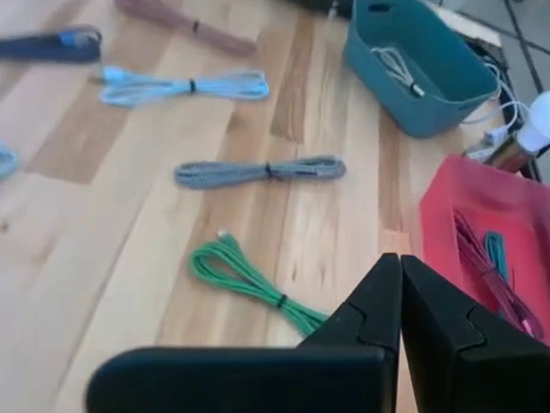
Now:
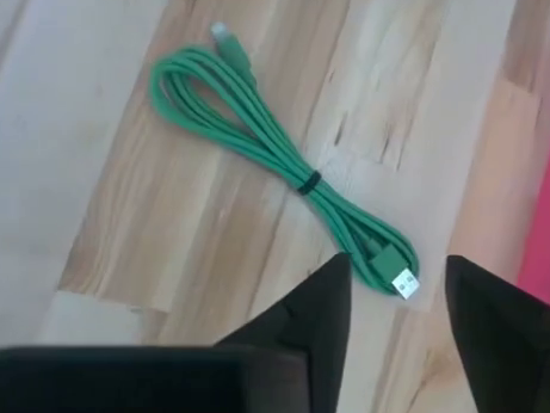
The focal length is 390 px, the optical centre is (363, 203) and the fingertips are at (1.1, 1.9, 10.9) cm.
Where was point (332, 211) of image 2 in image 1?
[297, 314]
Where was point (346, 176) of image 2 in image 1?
[303, 296]
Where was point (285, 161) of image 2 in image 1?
[266, 290]
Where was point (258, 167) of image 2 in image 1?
[250, 301]
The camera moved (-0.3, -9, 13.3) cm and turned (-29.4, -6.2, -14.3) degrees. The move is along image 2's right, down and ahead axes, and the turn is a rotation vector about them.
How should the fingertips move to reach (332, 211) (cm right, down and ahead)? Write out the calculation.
Same point in image 1: (297, 314)
Lens distortion: small
Corrected for the turn = (297, 314) rotated by (29.4, 6.2, 14.3) degrees = (341, 97)
Disparity in y = 97 − 211 = -114 px
Pixels from centre = 97 − 203 = -106 px
Depth = (focal length × move down − pixels from centre × move ahead) / disparity = (390 × (-9) − (-106) × 13.3) / (-114) = (-3510 − (-1409.8)) / (-114) = -2100.2 / (-114) = 18.4 cm
Right of the camera = (x − centre x) × depth / focal length = (332 − 363) × 18.4 / 390 = -1.5 cm
Down from the camera = (y − centre y) × depth / focal length = (211 − 203) × 18.4 / 390 = 0.4 cm
Offset = (right, down, depth) − fingertips = (-1.5, 0.4, 18.4) − (1.1, 1.9, 10.9) = (-2.6, -1.5, 7.5) cm
Between the fingers? no
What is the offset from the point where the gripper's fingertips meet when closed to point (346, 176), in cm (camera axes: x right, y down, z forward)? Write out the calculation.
Same point in image 1: (303, 296)
Lens distortion: small
Corrected for the turn = (303, 296) rotated by (29.4, 6.2, 14.3) degrees = (350, 80)
Disparity in y = 80 − 176 = -96 px
Pixels from centre = 80 − 203 = -123 px
Depth = (focal length × move down − pixels from centre × move ahead) / disparity = (390 × (-9) − (-123) × 13.3) / (-96) = (-3510 − (-1635.9)) / (-96) = -1874.1 / (-96) = 19.5 cm
Right of the camera = (x − centre x) × depth / focal length = (346 − 363) × 19.5 / 390 = -0.8 cm
Down from the camera = (y − centre y) × depth / focal length = (176 − 203) × 19.5 / 390 = -1.4 cm
Offset = (right, down, depth) − fingertips = (-0.8, -1.4, 19.5) − (1.1, 1.9, 10.9) = (-1.9, -3.3, 8.6) cm
Between the fingers? no
